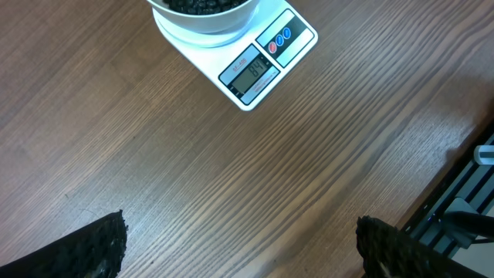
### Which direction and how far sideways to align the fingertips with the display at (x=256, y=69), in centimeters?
Right 1.2 cm.

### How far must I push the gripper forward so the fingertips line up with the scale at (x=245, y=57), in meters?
About 0.275 m.

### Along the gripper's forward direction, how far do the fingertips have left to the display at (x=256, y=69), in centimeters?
About 27.1 cm.

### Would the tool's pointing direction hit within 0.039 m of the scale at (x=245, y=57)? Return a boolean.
True

